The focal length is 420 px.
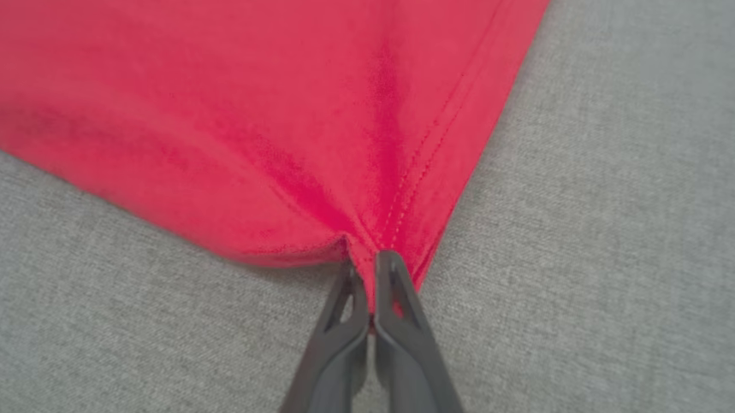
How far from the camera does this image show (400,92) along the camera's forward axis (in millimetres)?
138

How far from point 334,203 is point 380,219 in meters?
0.01

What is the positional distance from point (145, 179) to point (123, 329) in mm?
46

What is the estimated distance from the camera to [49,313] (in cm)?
12.9

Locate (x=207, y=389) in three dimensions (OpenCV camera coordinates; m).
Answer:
(-0.044, 0.050, 0.116)

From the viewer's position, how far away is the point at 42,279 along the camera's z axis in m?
0.13

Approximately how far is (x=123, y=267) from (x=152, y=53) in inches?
3.06

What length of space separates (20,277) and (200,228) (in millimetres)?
64

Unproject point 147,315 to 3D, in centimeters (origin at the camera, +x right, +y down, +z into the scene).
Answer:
(-6.5, 3.2, 12.5)

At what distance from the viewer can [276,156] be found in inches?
5.12

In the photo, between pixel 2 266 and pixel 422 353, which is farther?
pixel 2 266

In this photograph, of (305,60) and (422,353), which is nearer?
(422,353)

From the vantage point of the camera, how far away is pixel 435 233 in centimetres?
12.1

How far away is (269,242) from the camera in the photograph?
121 millimetres

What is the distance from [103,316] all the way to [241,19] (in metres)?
0.11

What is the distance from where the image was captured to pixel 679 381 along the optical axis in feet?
0.35

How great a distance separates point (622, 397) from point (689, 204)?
0.201 ft

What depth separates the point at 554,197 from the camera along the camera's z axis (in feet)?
0.42

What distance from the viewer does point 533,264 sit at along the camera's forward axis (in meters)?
0.12

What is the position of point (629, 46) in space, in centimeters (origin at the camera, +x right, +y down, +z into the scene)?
(9.7, -5.9, 15.3)

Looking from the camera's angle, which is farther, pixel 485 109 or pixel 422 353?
pixel 485 109
